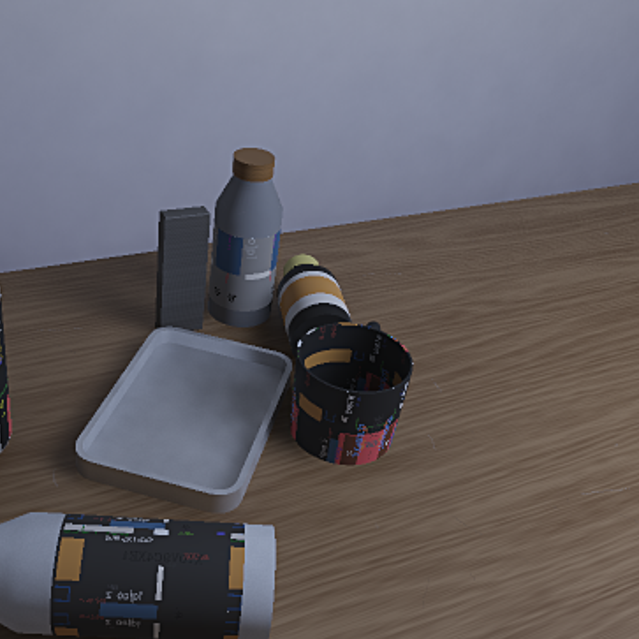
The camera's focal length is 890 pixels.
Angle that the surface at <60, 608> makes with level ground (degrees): 73
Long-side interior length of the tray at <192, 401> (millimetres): 144
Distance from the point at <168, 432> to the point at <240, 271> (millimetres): 145
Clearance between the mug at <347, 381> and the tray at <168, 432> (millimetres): 9
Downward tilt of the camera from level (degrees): 33
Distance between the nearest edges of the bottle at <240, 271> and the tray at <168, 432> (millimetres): 39
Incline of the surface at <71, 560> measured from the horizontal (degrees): 28
